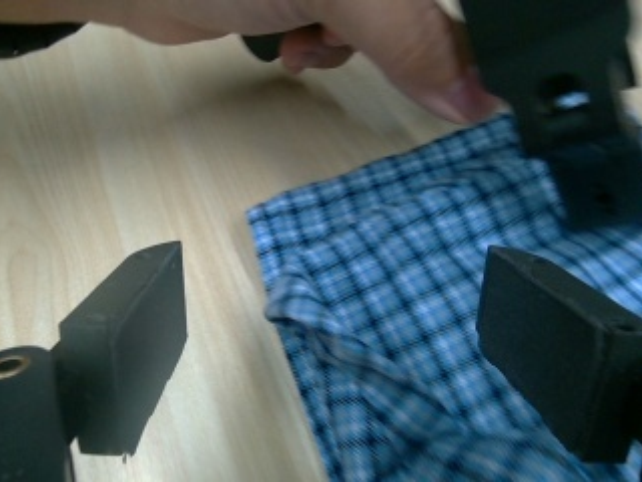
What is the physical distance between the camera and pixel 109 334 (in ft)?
0.198

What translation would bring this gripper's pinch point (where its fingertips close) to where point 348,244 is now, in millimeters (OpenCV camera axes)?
(7, -5, 30)

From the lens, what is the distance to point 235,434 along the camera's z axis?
11.9 cm

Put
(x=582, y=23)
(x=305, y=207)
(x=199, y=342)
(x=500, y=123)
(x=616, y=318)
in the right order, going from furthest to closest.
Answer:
1. (x=500, y=123)
2. (x=305, y=207)
3. (x=199, y=342)
4. (x=582, y=23)
5. (x=616, y=318)

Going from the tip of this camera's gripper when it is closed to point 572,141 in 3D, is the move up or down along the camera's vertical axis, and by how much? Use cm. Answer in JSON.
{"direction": "up", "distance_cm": 3.1}

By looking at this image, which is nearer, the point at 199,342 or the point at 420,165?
the point at 199,342

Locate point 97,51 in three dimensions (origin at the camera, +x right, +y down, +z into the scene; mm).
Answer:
(-106, -90, 198)

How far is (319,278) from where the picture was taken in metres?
0.138

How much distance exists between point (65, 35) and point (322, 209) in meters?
0.109

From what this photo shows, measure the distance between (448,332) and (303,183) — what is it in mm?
75

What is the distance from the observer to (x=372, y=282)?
0.138 metres

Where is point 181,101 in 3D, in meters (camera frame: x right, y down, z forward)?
(-0.061, -0.060, 0.185)

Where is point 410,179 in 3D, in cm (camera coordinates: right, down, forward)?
(3.2, -2.2, 16.1)

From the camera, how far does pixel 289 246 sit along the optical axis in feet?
0.477

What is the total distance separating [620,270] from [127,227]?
0.536ft

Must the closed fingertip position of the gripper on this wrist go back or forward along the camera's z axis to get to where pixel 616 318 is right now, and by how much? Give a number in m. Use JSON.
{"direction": "back", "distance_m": 0.045}

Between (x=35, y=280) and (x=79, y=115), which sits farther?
(x=79, y=115)

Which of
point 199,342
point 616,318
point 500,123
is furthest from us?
point 500,123

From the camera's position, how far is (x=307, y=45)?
0.464 feet

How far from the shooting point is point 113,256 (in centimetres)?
14.6

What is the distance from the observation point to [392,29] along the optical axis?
0.348 ft

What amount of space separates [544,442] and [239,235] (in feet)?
0.357

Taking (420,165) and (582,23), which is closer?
(582,23)

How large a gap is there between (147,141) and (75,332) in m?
0.130

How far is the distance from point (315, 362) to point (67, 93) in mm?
160

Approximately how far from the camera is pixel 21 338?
0.428 ft

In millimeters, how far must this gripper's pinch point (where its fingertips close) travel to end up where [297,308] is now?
19
